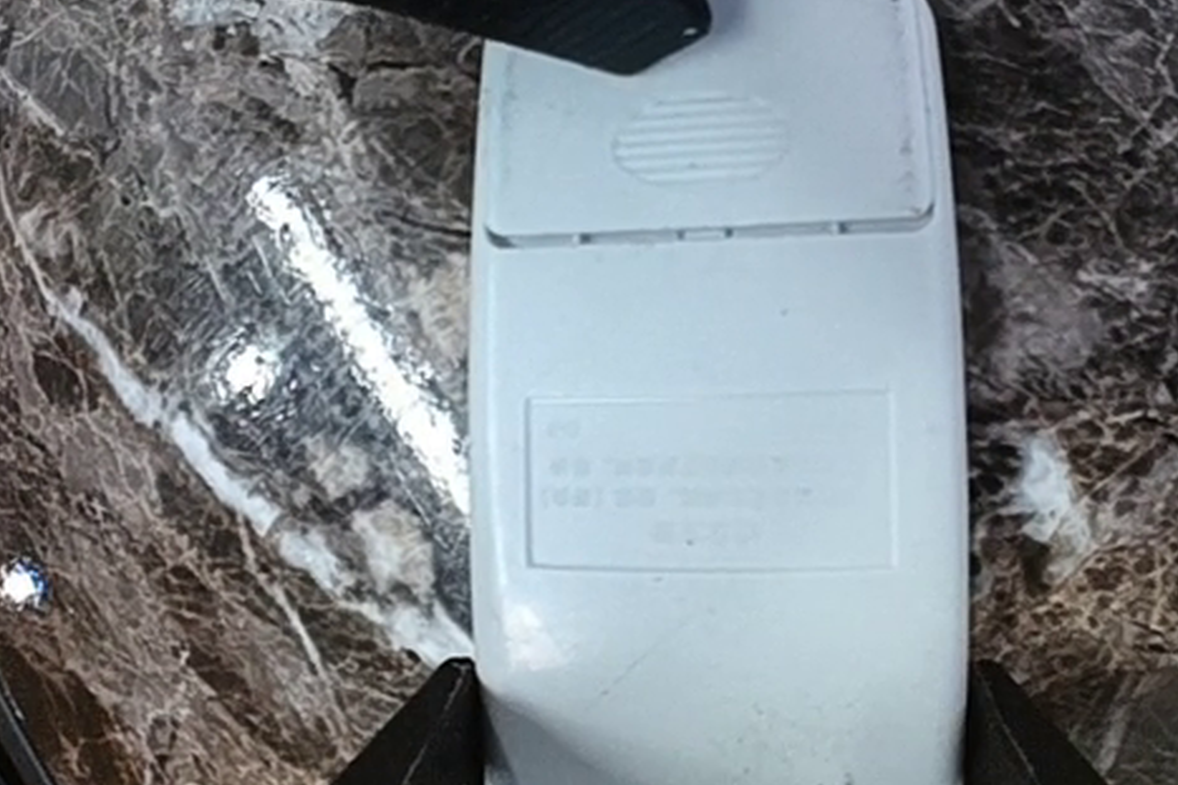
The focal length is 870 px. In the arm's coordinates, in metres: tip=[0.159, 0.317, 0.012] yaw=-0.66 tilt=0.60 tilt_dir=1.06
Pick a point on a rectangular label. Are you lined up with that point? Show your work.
Rectangular label: pixel (775, 480)
Where the gripper would land if lowered straight down: (723, 708)
Gap right in the image ~ 0.006 m
Gap up in the image ~ 0.030 m
Image right, in the arm's axes = (cos(yaw), sin(yaw)) = (cos(-0.66), sin(-0.66)) = (0.790, -0.613)
Image up, in the arm's axes = (-sin(yaw), cos(yaw)) = (0.613, 0.790)
Move = gap right * image right + gap up * image up = 0.006 * (0.790, -0.613) + 0.030 * (0.613, 0.790) = (0.023, 0.020) m
New position = tip + move = (0.159, 0.317) + (0.023, 0.020) = (0.182, 0.337) m
Distance to move = sqrt(0.023**2 + 0.020**2) = 0.030 m
Lined up (within 0.02 m)? 0.030 >= 0.02, so no
